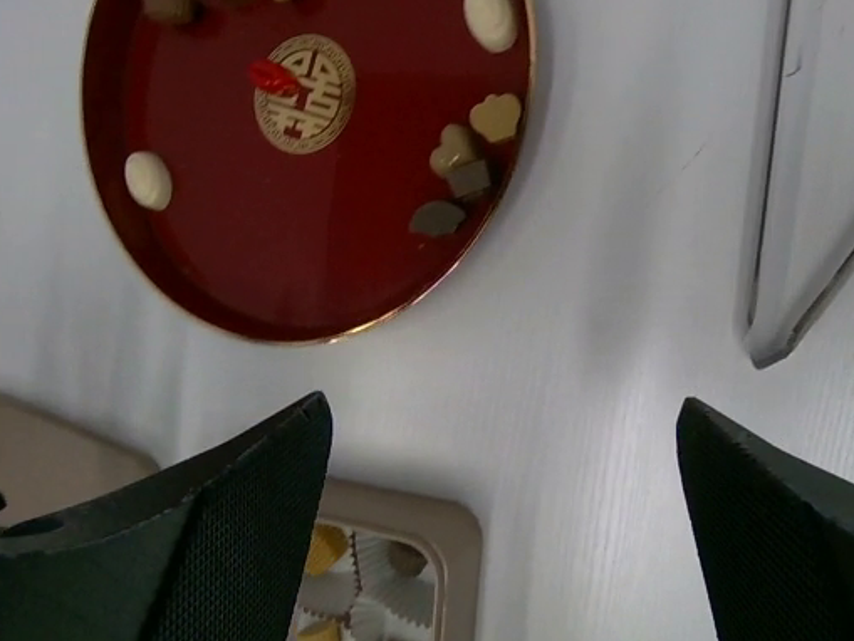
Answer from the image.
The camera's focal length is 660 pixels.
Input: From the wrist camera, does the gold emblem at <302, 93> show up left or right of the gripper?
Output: Left
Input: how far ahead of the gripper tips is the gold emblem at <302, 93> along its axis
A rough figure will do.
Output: Approx. 280 millimetres
